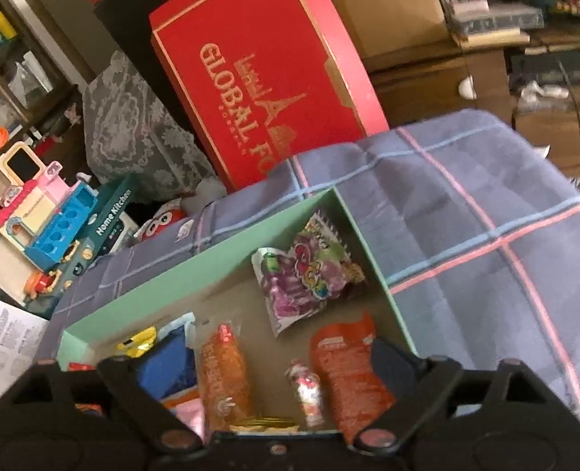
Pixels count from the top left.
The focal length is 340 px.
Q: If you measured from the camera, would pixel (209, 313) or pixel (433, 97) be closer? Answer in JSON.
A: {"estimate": "pixel (209, 313)"}
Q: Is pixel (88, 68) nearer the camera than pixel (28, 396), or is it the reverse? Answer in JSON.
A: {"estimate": "pixel (28, 396)"}
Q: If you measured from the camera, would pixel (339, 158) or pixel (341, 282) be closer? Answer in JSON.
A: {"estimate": "pixel (341, 282)"}
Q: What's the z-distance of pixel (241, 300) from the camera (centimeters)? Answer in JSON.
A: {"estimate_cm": 32.6}
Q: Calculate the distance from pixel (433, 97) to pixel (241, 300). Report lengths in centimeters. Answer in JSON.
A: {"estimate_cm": 54.9}
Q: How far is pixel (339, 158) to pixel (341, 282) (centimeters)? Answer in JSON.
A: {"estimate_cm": 20.8}
